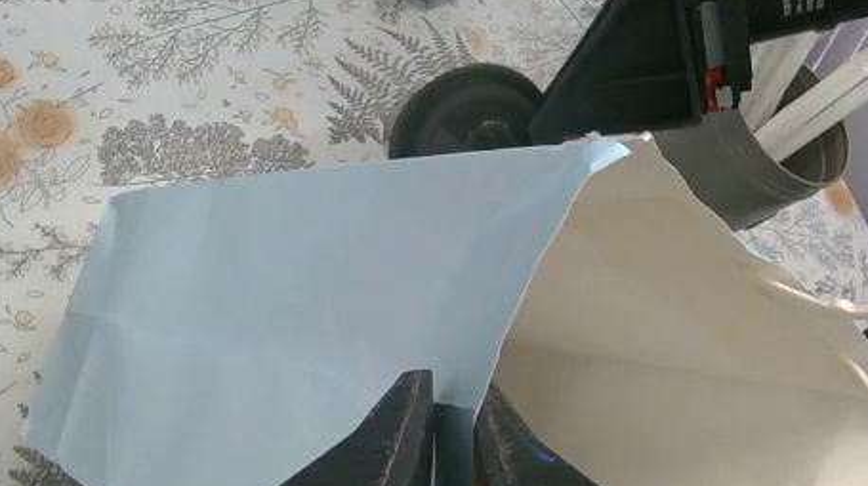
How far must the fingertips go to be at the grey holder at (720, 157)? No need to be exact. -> From the fingertips, the distance to the grey holder at (720, 157) comes to 0.39 meters.
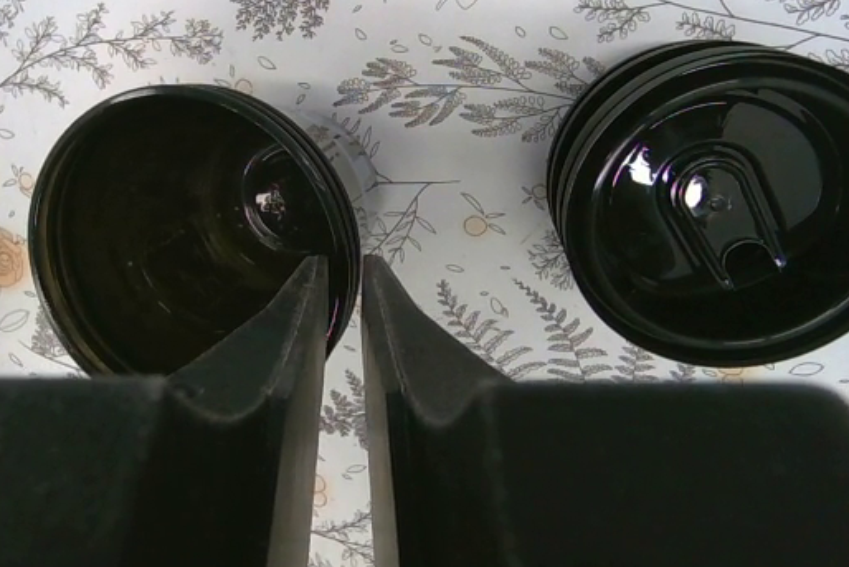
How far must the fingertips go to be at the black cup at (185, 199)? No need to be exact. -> From the fingertips, the distance to the black cup at (185, 199) comes to 0.08 meters.
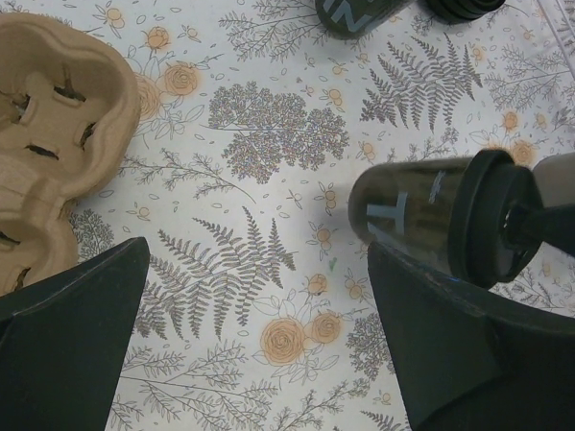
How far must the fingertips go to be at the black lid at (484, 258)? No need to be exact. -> From the fingertips, the distance to the black lid at (484, 258) comes to 0.14 meters.
